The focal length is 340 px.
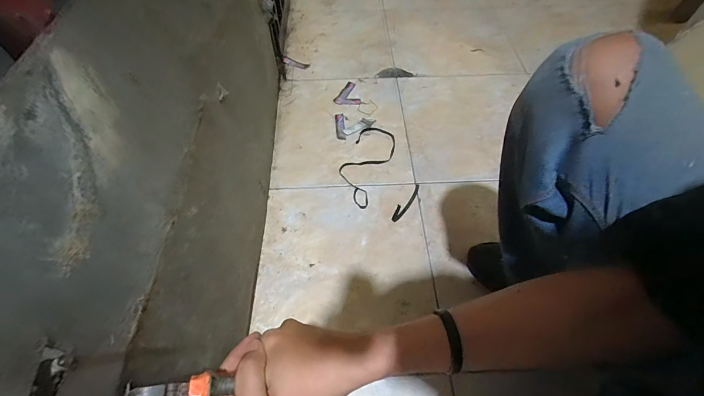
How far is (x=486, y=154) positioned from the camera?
2.793 ft

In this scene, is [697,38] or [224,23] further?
[697,38]

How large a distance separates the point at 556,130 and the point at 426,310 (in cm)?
42.7

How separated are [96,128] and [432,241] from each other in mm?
609

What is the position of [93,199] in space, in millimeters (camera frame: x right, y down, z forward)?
(-177, 1, 231)

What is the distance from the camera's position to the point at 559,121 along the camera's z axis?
0.997ft

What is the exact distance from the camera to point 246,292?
579mm

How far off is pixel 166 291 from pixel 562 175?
0.40 metres

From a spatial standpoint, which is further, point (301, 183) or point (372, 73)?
point (372, 73)

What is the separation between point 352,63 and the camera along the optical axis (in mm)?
1051

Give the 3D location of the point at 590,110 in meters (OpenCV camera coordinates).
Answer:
(0.199, -0.073, 0.281)

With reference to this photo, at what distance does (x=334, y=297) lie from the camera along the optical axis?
0.65m

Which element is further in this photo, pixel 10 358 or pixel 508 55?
pixel 508 55

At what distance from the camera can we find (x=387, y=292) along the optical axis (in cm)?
65.5

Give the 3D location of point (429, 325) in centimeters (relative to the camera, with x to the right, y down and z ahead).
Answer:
(6.6, 10.9, 28.8)

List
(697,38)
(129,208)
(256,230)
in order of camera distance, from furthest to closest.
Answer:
(697,38), (256,230), (129,208)

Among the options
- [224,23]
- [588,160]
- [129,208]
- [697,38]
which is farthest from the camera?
[697,38]

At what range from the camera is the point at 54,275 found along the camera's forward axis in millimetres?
203

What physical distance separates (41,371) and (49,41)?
19.2cm

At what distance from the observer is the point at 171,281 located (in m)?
0.34

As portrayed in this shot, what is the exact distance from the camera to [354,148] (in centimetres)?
85.5

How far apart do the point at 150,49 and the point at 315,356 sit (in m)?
0.32

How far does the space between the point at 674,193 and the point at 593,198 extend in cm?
5.9
